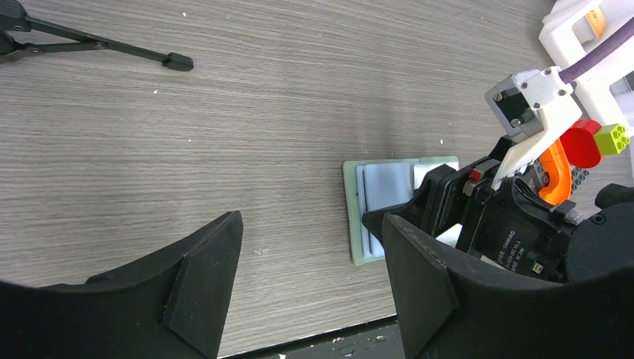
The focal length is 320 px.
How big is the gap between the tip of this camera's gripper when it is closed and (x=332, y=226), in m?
0.170

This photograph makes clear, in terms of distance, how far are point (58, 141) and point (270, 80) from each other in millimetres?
170

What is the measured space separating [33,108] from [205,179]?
123 mm

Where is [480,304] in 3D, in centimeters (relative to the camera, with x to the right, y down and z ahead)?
(3.2, 2.4, 6.3)

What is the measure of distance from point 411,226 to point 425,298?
1.28 inches

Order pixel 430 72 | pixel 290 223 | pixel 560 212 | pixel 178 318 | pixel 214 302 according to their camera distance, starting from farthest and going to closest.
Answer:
pixel 430 72 > pixel 290 223 > pixel 560 212 > pixel 214 302 > pixel 178 318

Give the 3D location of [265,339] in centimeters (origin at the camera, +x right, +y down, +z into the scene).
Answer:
(-4.5, 13.7, 27.8)

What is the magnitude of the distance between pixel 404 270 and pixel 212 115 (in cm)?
21.7

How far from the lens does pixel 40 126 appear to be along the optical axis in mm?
220

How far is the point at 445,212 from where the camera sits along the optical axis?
0.222 metres

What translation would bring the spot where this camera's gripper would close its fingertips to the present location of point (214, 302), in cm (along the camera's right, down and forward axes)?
(-3.2, 2.4, -3.8)

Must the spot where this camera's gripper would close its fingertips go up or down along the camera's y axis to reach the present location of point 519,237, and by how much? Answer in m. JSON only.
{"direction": "down", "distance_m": 0.020}

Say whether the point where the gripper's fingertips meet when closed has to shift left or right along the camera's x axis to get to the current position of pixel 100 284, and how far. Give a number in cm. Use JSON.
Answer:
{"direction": "left", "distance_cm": 4.1}

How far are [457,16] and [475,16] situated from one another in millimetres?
38

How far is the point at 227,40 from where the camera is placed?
284mm

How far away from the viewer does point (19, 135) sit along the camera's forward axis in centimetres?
21.5

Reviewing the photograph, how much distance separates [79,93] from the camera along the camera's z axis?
23.2 cm

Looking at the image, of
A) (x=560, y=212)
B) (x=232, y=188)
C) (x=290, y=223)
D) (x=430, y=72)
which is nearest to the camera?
(x=560, y=212)

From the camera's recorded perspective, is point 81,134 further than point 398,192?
No

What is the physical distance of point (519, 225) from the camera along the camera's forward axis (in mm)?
217

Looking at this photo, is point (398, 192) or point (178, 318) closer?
point (178, 318)

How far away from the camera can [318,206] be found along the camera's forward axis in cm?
31.1

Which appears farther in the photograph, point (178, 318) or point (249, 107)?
point (249, 107)

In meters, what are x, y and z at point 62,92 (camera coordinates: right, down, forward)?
(-0.181, -0.062, 0.227)

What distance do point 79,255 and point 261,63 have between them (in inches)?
8.27

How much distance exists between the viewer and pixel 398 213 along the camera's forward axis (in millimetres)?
248

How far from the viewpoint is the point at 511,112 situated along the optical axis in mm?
205
